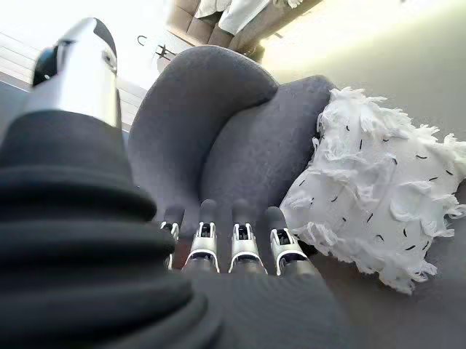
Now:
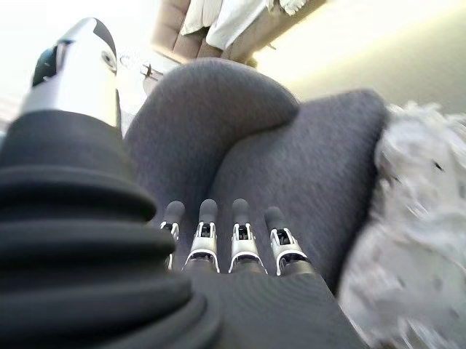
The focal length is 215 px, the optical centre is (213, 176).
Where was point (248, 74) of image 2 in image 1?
[239, 60]
